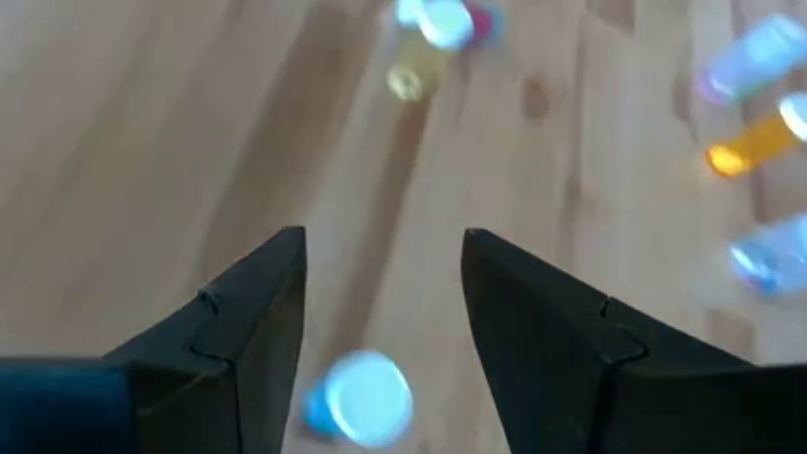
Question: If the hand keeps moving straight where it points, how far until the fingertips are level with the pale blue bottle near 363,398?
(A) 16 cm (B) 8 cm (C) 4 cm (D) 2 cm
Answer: (C) 4 cm

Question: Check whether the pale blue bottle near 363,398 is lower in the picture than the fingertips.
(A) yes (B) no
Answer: (A) yes

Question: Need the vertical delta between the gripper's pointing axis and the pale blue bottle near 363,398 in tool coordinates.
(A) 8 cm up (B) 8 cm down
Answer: (B) 8 cm down

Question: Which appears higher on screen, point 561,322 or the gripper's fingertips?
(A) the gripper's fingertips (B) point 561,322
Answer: (A) the gripper's fingertips

